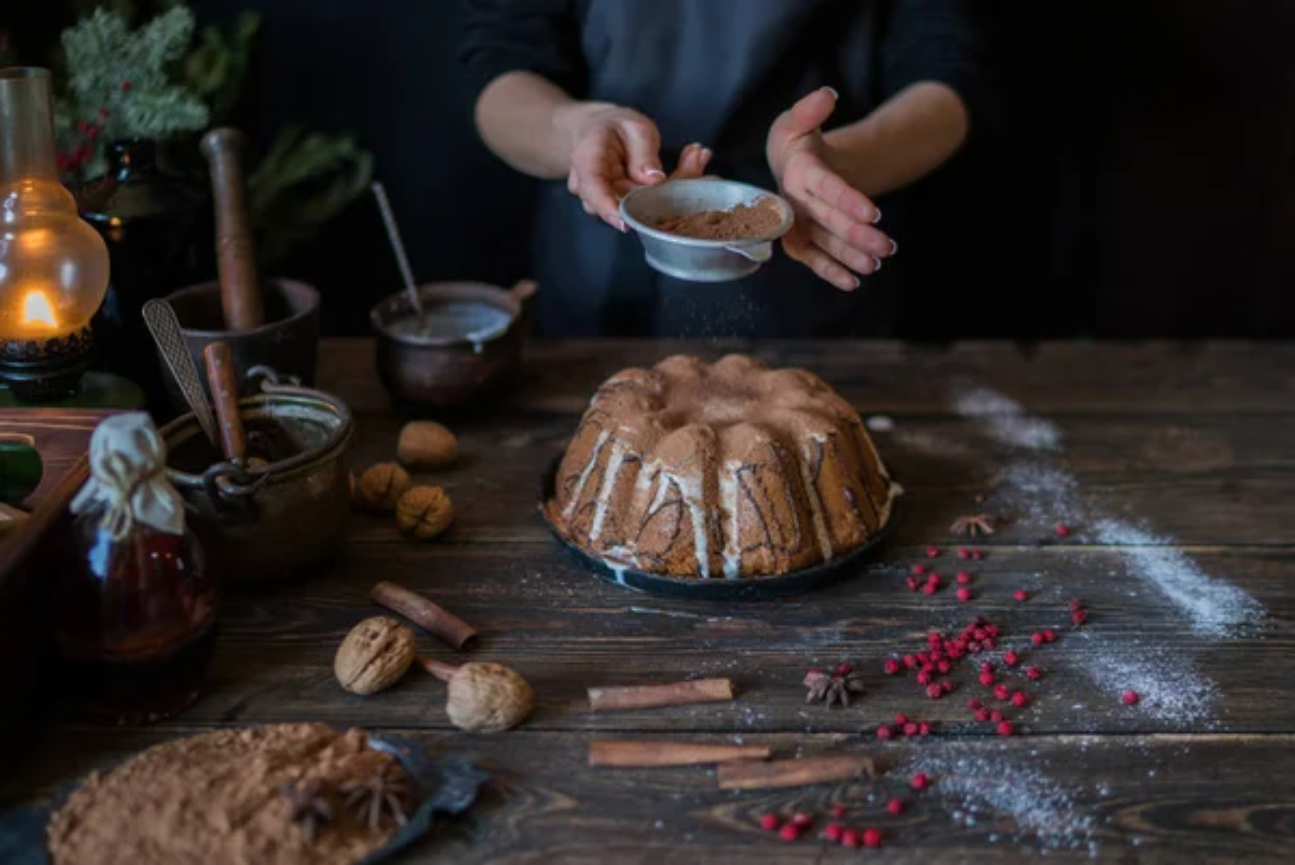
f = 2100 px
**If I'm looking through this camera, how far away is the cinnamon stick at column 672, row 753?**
Approx. 45.0 in.

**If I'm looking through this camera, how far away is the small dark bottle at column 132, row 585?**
Approx. 44.4 in.

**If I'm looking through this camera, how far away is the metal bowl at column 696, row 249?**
Approx. 50.8 in.

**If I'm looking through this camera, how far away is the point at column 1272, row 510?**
Approx. 55.1 in.

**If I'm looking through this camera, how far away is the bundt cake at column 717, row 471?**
Approx. 50.2 in.

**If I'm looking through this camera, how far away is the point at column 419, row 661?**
Approx. 48.0 in.

